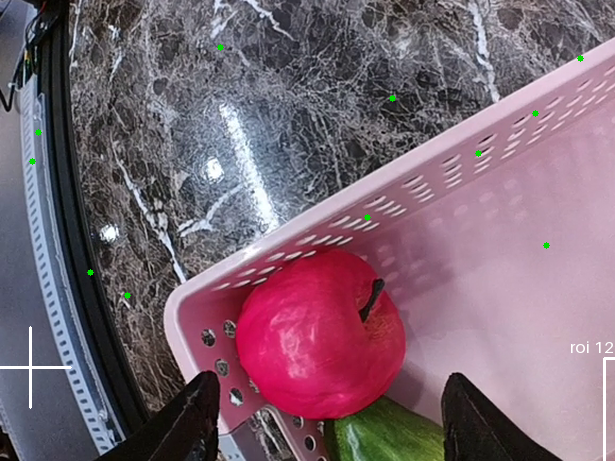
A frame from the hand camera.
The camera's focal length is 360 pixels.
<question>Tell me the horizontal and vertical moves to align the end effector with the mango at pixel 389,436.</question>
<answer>2.8 cm right, 7.4 cm down</answer>
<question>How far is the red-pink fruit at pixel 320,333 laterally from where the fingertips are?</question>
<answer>0.4 cm left</answer>
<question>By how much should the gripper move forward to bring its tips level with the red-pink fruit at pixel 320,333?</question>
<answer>3.2 cm</answer>
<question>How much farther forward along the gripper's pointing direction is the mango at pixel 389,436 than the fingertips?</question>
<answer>2.5 cm</answer>
